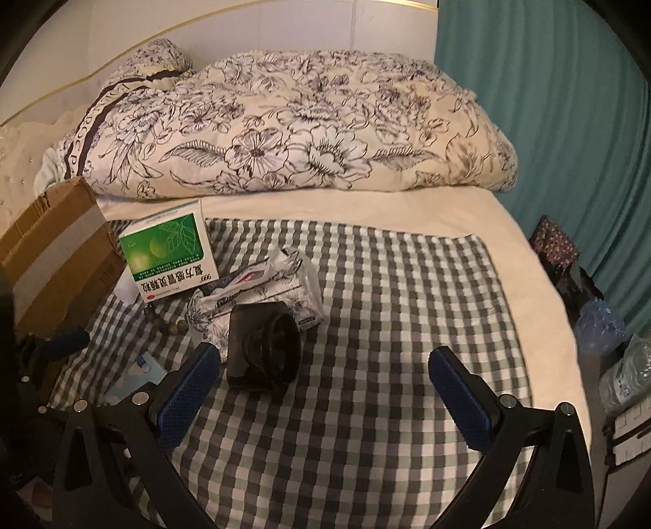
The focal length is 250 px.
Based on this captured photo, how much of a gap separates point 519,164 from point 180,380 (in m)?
1.48

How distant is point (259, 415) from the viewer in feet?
0.56

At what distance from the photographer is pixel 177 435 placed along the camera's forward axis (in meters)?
0.06

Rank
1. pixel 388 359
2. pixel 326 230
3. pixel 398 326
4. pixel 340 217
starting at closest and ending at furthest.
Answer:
pixel 388 359 → pixel 398 326 → pixel 326 230 → pixel 340 217

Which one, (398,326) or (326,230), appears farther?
(326,230)

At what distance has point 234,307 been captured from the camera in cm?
19.5

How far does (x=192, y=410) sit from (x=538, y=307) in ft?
1.14

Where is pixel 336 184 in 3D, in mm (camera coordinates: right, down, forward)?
(19, -147, 400)

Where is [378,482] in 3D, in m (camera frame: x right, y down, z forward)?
(0.038, 0.148, 0.130)

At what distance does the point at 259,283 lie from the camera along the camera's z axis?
0.20m

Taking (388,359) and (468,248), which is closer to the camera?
(388,359)

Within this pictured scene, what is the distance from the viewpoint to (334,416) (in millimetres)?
169

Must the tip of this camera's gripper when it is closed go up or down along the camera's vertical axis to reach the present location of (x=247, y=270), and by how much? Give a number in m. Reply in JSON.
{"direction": "up", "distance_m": 0.039}

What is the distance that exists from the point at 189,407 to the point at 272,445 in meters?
0.11

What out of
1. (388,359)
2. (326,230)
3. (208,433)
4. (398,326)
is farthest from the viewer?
(326,230)

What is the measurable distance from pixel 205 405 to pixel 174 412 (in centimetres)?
13.8

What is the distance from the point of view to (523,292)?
0.24m

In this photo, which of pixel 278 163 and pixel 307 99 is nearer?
pixel 278 163

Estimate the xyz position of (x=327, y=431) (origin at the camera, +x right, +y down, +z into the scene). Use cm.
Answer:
(0.2, 11.7, 16.1)

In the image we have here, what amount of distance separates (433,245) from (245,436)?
11.40 inches

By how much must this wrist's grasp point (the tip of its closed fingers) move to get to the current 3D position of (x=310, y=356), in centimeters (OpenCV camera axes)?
(-1.4, 3.5, 8.0)

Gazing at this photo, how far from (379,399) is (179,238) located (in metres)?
0.23

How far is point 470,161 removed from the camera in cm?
37.6

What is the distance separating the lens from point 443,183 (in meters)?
0.41

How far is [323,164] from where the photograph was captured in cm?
36.9

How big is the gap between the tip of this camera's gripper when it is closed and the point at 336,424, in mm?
85

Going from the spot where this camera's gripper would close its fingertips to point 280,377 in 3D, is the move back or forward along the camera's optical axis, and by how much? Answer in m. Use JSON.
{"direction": "forward", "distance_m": 0.046}
